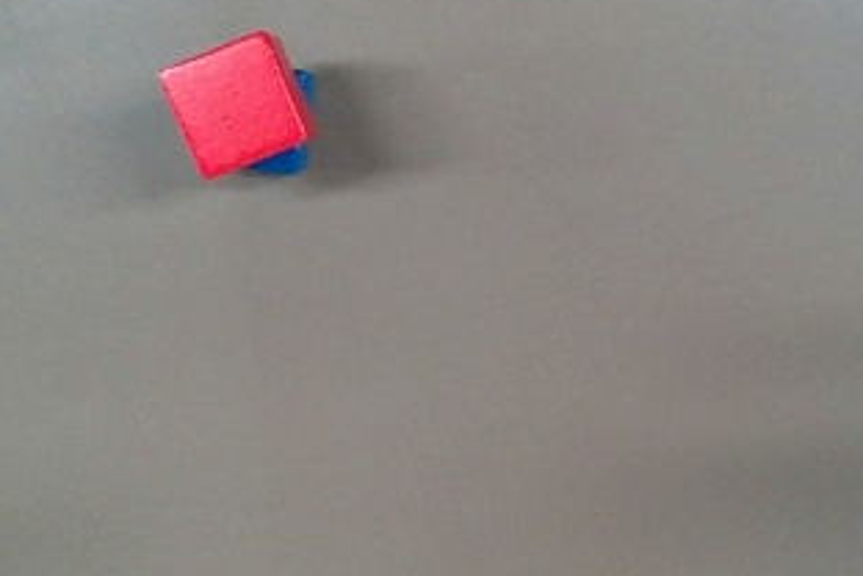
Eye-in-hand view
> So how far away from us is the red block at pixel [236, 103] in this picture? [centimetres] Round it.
Estimated at 45 centimetres.
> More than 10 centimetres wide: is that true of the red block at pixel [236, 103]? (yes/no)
No
